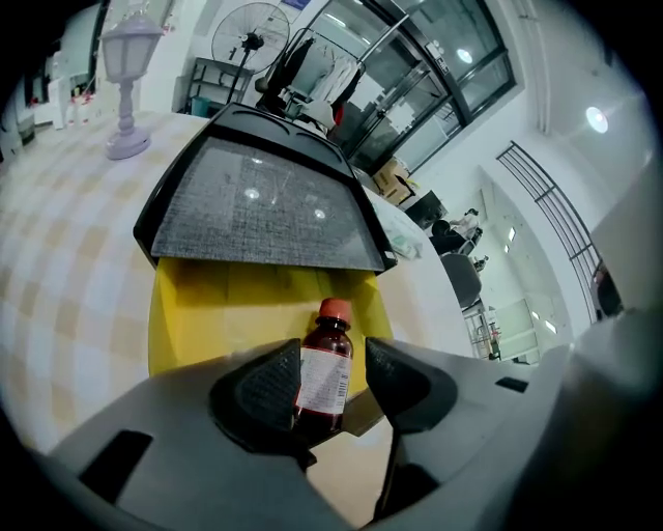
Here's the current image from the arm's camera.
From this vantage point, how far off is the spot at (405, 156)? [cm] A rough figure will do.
329 cm, roughly.
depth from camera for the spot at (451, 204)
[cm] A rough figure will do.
The spot at (451, 204) sits about 475 cm away.
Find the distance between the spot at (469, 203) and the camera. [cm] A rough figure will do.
Close to 474 cm.
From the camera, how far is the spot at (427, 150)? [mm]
About 3178 mm.
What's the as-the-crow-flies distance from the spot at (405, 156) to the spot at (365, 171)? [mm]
Somewhere around 1136 mm.
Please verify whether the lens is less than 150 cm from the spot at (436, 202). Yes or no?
No
